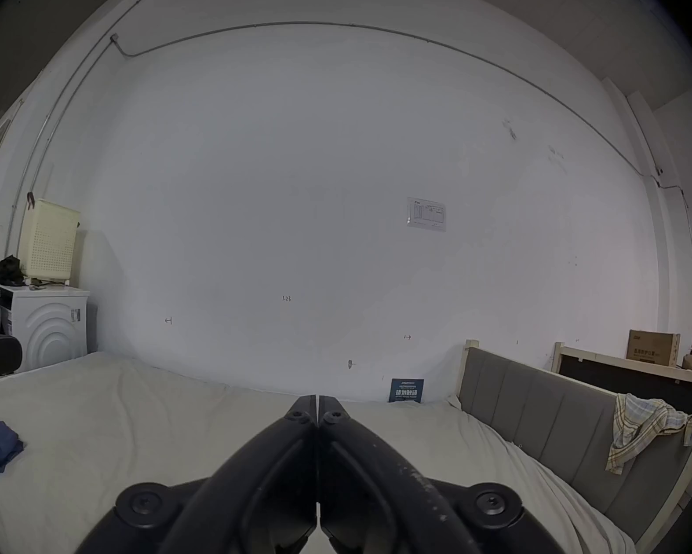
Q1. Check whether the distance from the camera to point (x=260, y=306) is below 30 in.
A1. No.

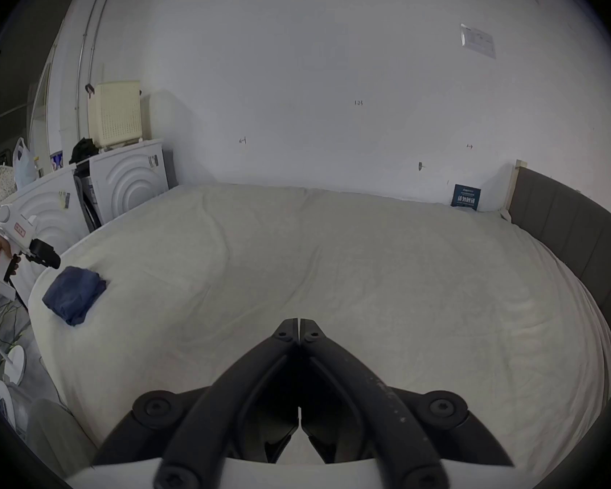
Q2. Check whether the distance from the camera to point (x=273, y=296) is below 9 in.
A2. No.

